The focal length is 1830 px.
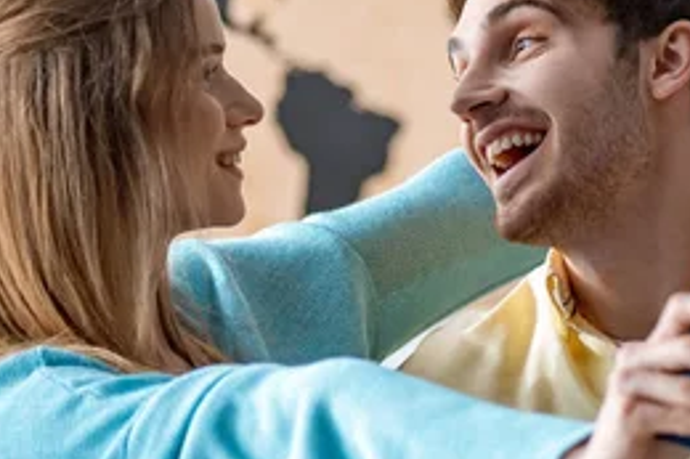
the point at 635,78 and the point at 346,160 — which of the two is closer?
the point at 635,78

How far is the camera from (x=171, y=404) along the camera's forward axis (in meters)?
1.00

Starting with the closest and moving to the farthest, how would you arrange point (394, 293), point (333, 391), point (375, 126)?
point (333, 391) < point (394, 293) < point (375, 126)

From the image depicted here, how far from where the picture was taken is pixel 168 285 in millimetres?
1315

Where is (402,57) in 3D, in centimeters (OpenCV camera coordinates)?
(11, -32, 341)

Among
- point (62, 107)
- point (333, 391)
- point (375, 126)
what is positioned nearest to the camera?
point (333, 391)

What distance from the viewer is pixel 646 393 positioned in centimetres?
80

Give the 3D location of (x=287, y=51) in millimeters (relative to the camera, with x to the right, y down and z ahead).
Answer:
(-104, -329, 3435)

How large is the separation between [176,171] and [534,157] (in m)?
0.41

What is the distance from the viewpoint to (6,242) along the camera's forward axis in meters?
1.22

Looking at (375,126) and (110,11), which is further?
(375,126)

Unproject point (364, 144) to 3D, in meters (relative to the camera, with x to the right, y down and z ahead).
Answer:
(0.04, -0.16, 3.39)

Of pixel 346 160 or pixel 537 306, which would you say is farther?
pixel 346 160

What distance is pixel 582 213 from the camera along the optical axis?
5.14 feet

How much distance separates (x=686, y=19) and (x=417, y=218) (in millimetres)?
302

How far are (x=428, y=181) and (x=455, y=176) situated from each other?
3 cm

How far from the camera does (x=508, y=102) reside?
1586 mm

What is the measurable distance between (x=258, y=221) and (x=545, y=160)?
1.86 meters

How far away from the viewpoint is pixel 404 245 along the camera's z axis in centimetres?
162

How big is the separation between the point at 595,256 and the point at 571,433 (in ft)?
2.52

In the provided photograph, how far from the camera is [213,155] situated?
1333mm

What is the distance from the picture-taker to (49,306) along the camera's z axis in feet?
3.92

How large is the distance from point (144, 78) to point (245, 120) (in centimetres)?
15
